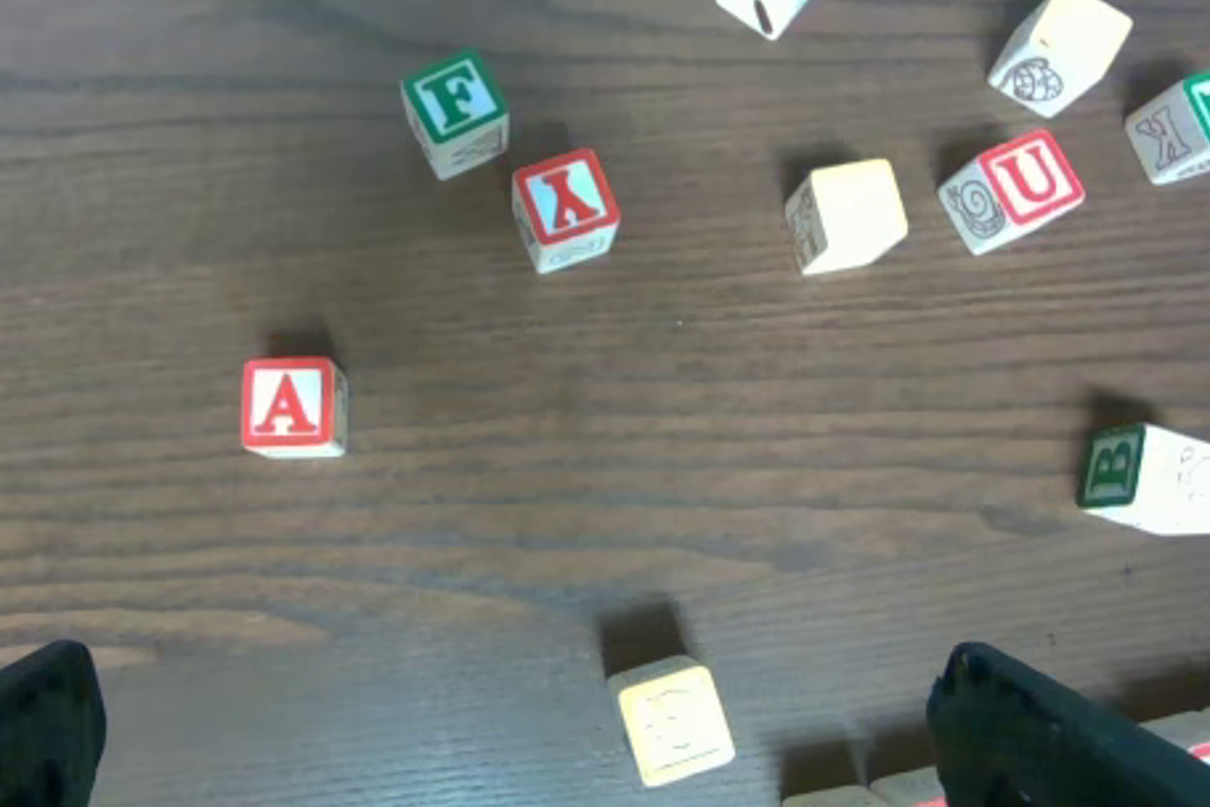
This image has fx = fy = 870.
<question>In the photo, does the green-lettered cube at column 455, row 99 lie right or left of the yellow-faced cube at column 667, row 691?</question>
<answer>left</answer>
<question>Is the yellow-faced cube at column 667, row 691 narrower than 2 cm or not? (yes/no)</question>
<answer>no</answer>
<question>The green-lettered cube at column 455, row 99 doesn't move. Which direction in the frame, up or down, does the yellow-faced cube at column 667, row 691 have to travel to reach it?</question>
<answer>up</answer>
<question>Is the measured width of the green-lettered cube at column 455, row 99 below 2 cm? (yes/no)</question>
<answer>no</answer>
